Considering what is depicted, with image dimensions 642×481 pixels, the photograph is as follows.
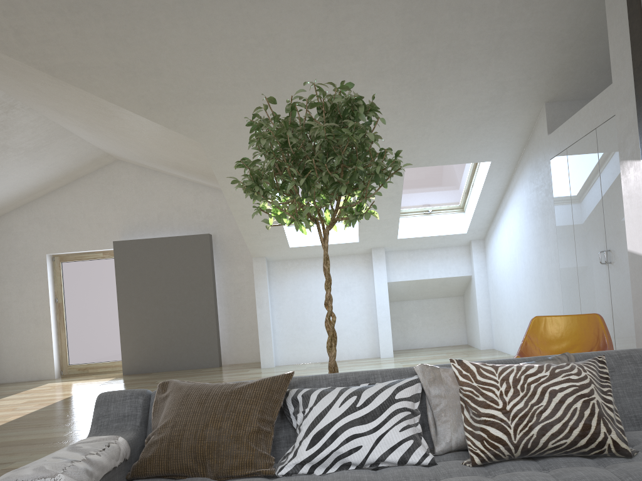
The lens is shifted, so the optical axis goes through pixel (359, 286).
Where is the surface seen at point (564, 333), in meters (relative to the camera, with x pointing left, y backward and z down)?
(-1.58, -4.28, 0.36)

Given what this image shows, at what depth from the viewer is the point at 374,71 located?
5.21 meters

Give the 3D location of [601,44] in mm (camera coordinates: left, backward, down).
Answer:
(-2233, -5133, -2233)

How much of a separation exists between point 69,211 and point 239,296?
10.8 ft

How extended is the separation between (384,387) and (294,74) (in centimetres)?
395

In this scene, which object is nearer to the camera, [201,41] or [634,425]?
[634,425]

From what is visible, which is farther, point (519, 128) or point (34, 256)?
point (34, 256)

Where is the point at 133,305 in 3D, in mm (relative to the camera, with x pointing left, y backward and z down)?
(3771, -9274, 312)

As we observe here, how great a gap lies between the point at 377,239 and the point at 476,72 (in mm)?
3452

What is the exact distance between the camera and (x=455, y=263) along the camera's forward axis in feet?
29.0

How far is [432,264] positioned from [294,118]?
21.0 feet

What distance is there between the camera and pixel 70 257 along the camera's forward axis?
9772 millimetres

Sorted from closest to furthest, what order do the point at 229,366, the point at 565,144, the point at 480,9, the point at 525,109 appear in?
the point at 480,9 < the point at 565,144 < the point at 525,109 < the point at 229,366

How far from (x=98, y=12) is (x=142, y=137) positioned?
7.88 ft

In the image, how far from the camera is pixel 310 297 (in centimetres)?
878

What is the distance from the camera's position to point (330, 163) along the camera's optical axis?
2.57 meters

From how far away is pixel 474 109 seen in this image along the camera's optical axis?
582 cm

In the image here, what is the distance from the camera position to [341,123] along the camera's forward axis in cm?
248

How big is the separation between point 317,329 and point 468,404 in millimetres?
6963

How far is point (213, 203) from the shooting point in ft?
31.6

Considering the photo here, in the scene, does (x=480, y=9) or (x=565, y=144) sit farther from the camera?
(x=565, y=144)

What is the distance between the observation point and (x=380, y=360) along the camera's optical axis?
837cm

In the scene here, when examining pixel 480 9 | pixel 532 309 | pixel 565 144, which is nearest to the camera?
pixel 480 9
